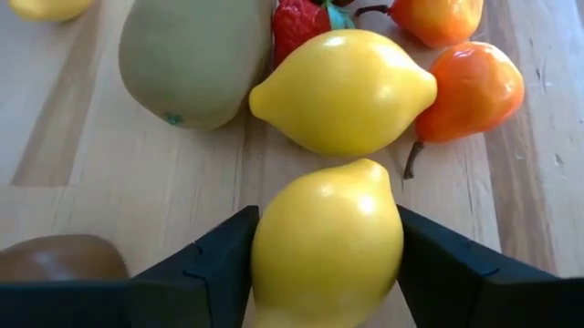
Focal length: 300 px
Measured along the approach axis, the fingertips are short of the strawberry at (301, 19) by 25 mm.
The horizontal and vertical correction to target the strawberry at (301, 19) is 9 mm left and 67 mm up.
